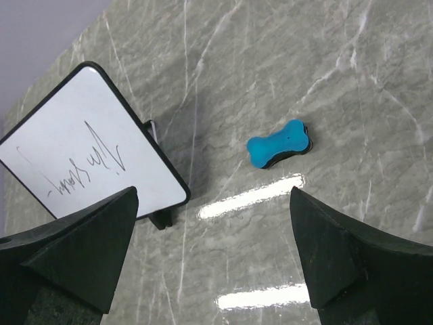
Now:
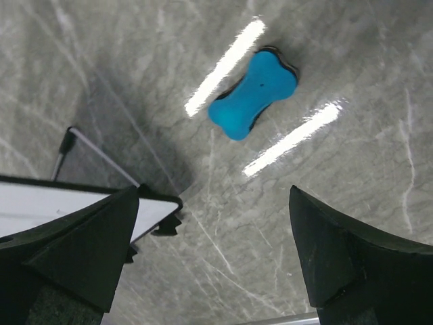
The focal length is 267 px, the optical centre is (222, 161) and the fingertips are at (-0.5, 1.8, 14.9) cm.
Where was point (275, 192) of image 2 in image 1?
[258, 227]
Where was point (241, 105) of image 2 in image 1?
[270, 144]
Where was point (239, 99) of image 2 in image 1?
[270, 141]
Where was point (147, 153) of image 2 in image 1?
[187, 159]
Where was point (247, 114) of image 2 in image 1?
[271, 151]
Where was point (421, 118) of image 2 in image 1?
[375, 205]
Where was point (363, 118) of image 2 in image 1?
[339, 190]
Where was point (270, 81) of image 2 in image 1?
[293, 137]
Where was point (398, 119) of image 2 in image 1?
[360, 200]
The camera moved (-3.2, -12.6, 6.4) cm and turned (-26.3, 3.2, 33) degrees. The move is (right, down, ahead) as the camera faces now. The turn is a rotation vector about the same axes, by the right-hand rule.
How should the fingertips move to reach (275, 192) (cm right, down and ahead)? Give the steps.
In image 1: (258, 227)
Lens distortion: small
Corrected for the turn = (258, 227) rotated by (26.3, -3.2, -33) degrees = (239, 83)
Disparity in y = 83 - 192 = -109 px
Pixels from centre = 83 - 161 = -78 px
Depth = (focal length · move down - pixels from centre · move ahead) / disparity = (267 · (-12.6) - (-78) · 6.4) / (-109) = (-3364.2 - (-499.2)) / (-109) = -2865 / (-109) = 26.3 cm
Right of the camera = (x - centre x) · depth / focal length = (275 - 222) · 26.3 / 267 = 5.2 cm
Down from the camera = (y - centre y) · depth / focal length = (192 - 161) · 26.3 / 267 = 3.1 cm
From the fingertips = (right, down, depth) - fingertips = (5.2, 3.1, 26.3) - (-0.5, 1.8, 14.9) = (5.7, 1.3, 11.4) cm
Would the fingertips close on that exact spot? no
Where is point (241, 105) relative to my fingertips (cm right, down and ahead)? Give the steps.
In image 1: (270, 144)
Lens distortion: small
Corrected for the turn = (270, 144) rotated by (26.3, -3.2, -33) degrees = (204, -9)
Disparity in y = -9 - 105 = -114 px
Pixels from centre = -9 - 161 = -170 px
Depth = (focal length · move down - pixels from centre · move ahead) / disparity = (267 · (-12.6) - (-170) · 6.4) / (-114) = (-3364.2 - (-1088)) / (-114) = -2276.2 / (-114) = 20.0 cm
Right of the camera = (x - centre x) · depth / focal length = (241 - 222) · 20.0 / 267 = 1.4 cm
Down from the camera = (y - centre y) · depth / focal length = (105 - 161) · 20.0 / 267 = -4.2 cm
From the fingertips = (right, down, depth) - fingertips = (1.4, -4.2, 20.0) - (-0.5, 1.8, 14.9) = (1.9, -6.0, 5.1) cm
Would the fingertips close on that exact spot? no
